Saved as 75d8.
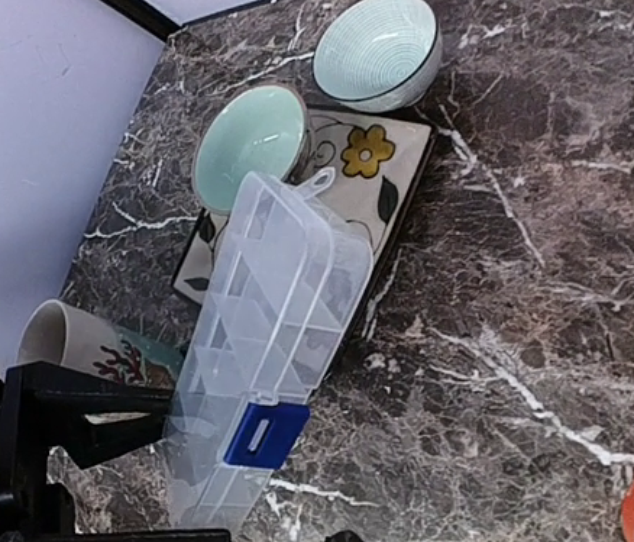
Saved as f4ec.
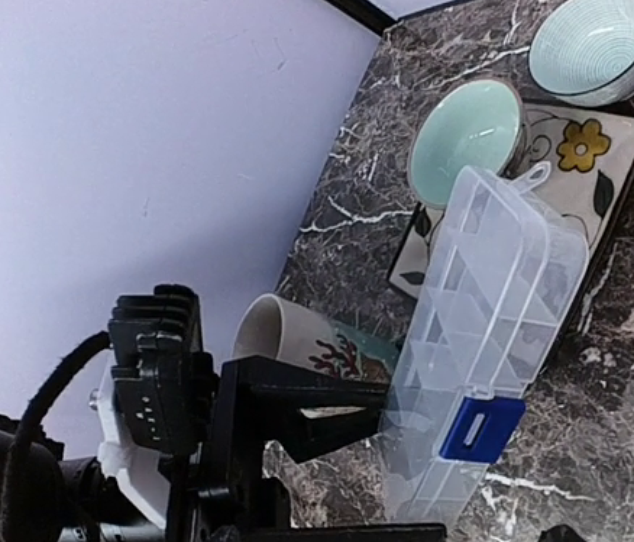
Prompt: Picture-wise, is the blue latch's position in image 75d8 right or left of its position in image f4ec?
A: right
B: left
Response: B

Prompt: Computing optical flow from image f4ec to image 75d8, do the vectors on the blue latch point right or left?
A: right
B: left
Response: B

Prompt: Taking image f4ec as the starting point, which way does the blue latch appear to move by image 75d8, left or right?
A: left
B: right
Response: A

